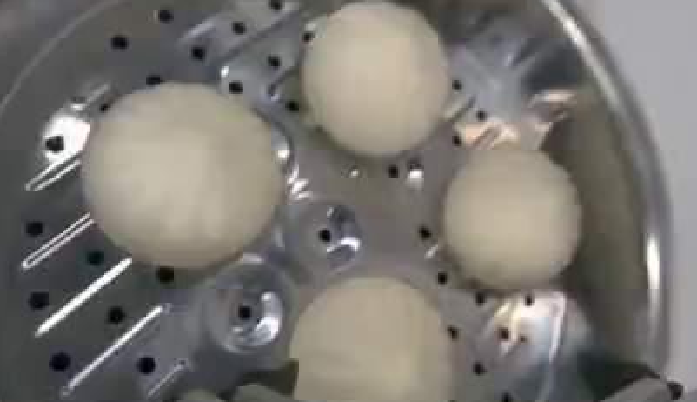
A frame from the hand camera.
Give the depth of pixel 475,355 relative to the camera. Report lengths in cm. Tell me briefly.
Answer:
From the lens, pixel 475,355 is about 27.5 centimetres away.
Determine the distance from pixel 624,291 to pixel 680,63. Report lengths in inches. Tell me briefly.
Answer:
The distance from pixel 624,291 to pixel 680,63 is 12.7 inches.
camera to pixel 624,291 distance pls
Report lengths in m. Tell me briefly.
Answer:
Looking through the camera, pixel 624,291 is about 0.256 metres away.
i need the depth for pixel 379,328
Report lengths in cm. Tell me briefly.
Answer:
Seen from the camera, pixel 379,328 lies at a depth of 23.2 centimetres.
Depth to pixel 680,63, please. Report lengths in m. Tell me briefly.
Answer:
The distance from the camera to pixel 680,63 is 0.478 metres.
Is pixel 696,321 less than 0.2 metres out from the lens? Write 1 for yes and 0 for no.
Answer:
0
